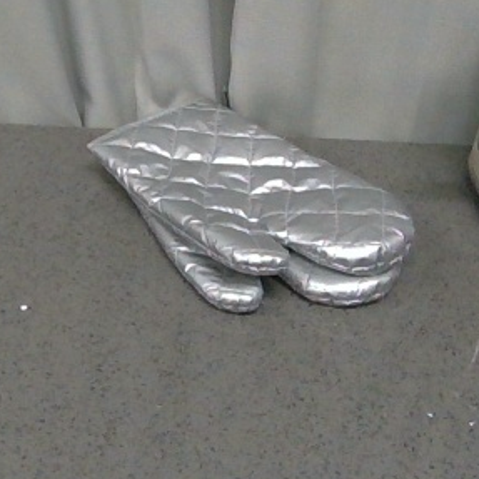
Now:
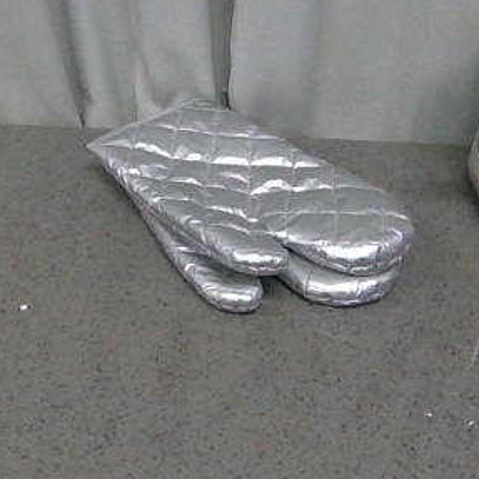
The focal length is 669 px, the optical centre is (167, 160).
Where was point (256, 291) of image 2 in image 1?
[256, 291]
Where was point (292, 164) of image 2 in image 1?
[293, 164]
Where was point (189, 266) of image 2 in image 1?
[189, 266]
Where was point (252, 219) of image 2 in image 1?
[253, 219]
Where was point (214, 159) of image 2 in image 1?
[214, 159]
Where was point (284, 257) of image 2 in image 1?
[285, 257]
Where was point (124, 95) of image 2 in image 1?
[124, 95]
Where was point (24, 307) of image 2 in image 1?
[24, 308]
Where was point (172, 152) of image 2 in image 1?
[172, 152]
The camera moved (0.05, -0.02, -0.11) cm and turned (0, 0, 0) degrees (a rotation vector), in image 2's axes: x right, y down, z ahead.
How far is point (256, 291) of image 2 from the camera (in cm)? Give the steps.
Same point in image 1: (256, 291)
Lens distortion: small
Without the rotation = (256, 291) rotated by (0, 0, 0) degrees = (256, 291)
Parallax in x = 256 − 256 = 0 px, too small to triangulate
Estimated depth ≈ 48.3 cm
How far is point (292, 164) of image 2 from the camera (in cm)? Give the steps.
Same point in image 1: (293, 164)
Lens distortion: small
Without the rotation = (293, 164) rotated by (0, 0, 0) degrees = (293, 164)
Parallax in x = 293 − 292 = 1 px, too small to triangulate
Estimated depth ≈ 58.3 cm
